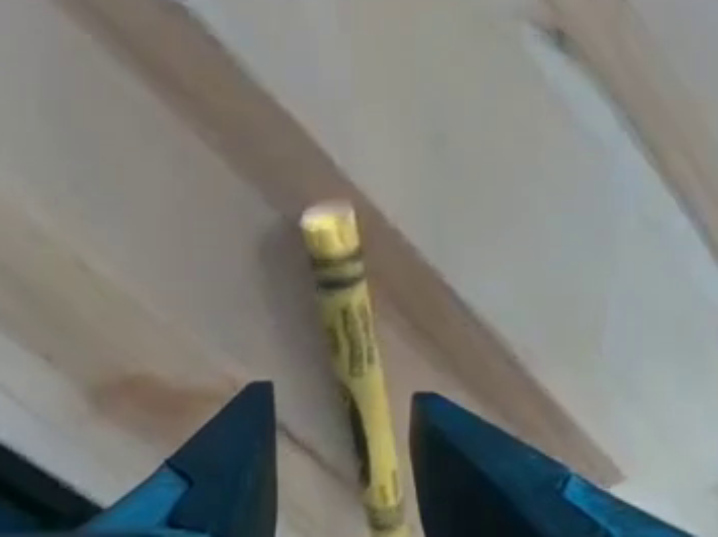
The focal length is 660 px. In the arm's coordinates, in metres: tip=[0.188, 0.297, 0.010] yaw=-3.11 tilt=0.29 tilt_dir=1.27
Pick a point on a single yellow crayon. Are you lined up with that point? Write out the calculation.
Single yellow crayon: at (351, 367)
Spot straight below the gripper: (361, 368)
Offset right in the picture ≈ -0.001 m
Offset up in the picture ≈ -0.001 m
Picture right, in the arm's axes = (cos(yaw), sin(yaw)) = (cos(-3.11), sin(-3.11)) = (-1.000, -0.032)
Picture up, in the arm's axes = (-sin(yaw), cos(yaw)) = (0.032, -1.000)
Move = offset right * picture right + offset up * picture up = -0.001 * (-1.000, -0.032) + (-0.001) * (0.032, -1.000) = (0.001, 0.001) m
Target = tip + move = (0.188, 0.297) + (0.001, 0.001) = (0.189, 0.298) m
Length of the move = sqrt(0.001^2 + 0.001^2) = 0.001 m
Lined up (within 0.02 m)? 0.001 < 0.02, so yes
